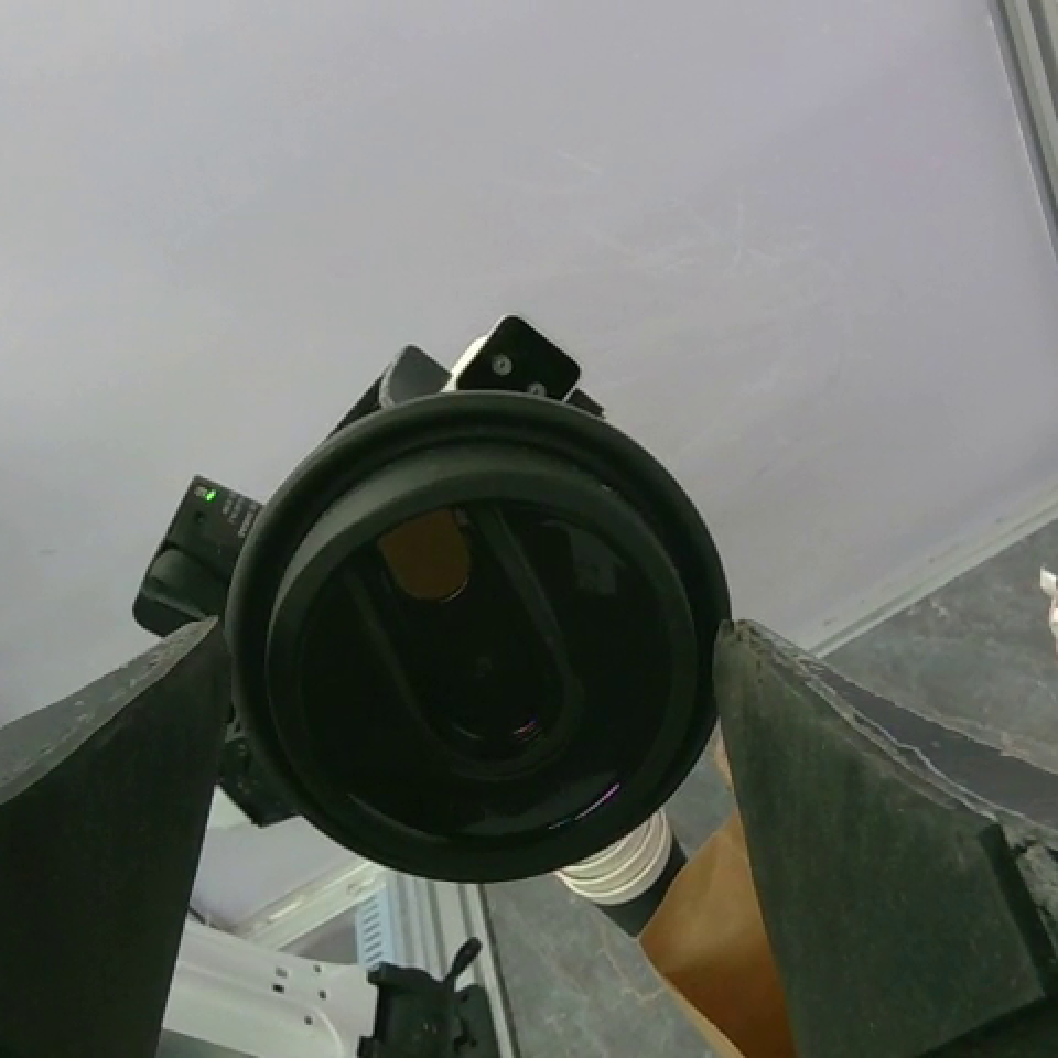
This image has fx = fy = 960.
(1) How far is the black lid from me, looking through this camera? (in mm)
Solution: 163 mm
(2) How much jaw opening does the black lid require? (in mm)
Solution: 84 mm
